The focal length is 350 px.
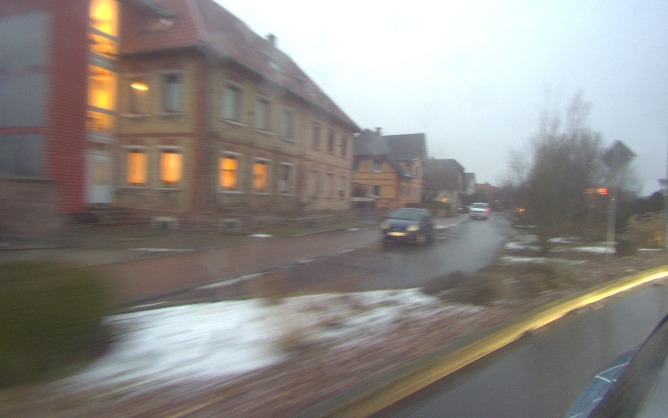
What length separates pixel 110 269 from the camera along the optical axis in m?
6.74

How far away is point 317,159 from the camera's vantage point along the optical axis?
22.5 metres

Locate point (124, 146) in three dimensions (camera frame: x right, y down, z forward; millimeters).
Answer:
(-8927, -2432, 15049)

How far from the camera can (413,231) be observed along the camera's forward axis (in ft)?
43.8

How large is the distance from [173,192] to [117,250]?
18.5 feet

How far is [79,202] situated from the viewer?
1389 centimetres

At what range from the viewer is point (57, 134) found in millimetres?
12996

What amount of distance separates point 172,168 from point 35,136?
4.81m

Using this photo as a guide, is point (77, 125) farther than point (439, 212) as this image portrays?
No

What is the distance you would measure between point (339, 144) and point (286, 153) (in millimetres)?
6971

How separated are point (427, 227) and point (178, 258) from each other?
9.74 meters

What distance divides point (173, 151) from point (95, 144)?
3165 mm

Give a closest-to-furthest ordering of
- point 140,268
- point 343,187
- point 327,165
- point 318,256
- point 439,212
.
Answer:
point 140,268
point 318,256
point 327,165
point 343,187
point 439,212

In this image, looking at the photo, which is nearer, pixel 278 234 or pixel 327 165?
pixel 278 234

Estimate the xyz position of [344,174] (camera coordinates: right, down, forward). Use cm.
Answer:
(114, -225, 2635)

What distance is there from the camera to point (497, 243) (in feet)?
48.6

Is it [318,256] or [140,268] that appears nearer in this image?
[140,268]

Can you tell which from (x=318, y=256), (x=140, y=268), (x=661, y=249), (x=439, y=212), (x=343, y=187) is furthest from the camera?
(x=439, y=212)

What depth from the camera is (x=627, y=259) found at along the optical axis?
8.65 meters

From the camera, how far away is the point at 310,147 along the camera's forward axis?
2159cm

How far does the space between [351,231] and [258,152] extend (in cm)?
593

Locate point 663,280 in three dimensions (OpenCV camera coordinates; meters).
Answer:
(6.48, 1.41, 6.71)

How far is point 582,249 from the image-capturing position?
11230 millimetres
